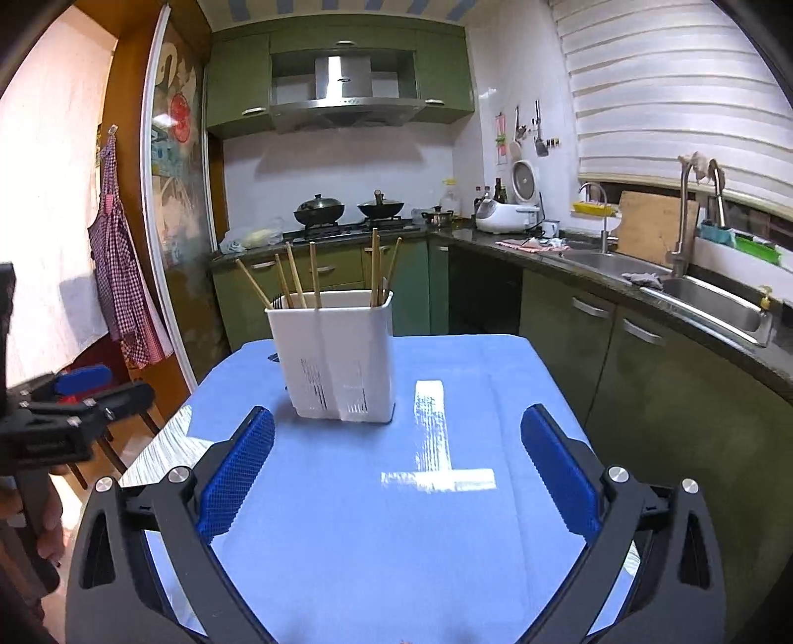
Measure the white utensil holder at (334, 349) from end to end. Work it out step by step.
Actual size ≈ 16.3 cm
Endpoints: (329, 291), (331, 418)
Size in pixels = sqrt((331 - 329)^2 + (418 - 291)^2) = 127 px
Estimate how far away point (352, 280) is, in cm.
172.7
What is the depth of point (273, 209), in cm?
192.1
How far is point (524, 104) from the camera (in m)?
1.306
